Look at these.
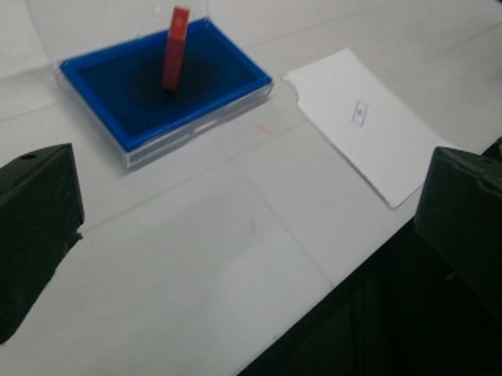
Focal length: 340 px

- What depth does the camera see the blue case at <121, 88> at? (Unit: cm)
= 22.2
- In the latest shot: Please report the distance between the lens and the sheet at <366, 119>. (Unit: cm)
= 30.4
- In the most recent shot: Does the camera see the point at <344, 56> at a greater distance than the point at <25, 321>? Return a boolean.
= True
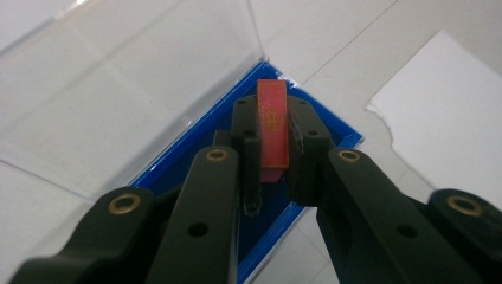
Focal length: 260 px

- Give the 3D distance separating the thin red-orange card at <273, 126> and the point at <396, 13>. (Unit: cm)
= 18.3
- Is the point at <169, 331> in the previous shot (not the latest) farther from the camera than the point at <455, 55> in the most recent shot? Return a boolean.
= False
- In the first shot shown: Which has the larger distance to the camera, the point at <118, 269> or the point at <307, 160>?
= point at <307, 160>
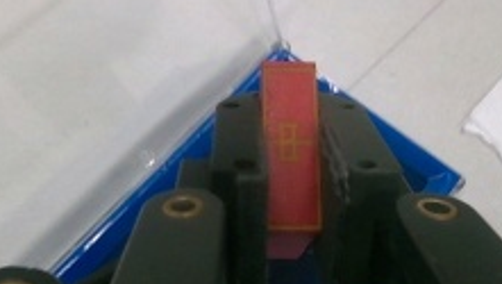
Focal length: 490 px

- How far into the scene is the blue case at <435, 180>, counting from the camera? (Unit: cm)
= 17.1
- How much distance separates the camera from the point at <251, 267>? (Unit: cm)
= 8.8
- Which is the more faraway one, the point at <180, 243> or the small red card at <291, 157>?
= small red card at <291, 157>
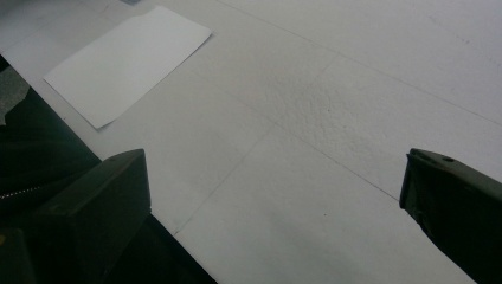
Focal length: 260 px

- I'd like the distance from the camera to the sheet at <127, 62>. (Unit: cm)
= 25.2
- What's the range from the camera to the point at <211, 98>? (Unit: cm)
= 21.9
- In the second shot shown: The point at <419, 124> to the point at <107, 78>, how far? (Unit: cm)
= 22.6
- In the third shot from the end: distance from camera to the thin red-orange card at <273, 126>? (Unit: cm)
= 10.4
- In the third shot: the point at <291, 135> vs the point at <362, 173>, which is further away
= point at <291, 135>
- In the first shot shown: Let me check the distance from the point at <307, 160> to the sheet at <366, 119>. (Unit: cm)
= 8.3
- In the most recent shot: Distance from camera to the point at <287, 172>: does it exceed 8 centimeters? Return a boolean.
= True
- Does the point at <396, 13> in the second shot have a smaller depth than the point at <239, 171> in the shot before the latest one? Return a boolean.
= False
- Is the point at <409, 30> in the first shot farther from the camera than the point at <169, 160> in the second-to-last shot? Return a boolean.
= True
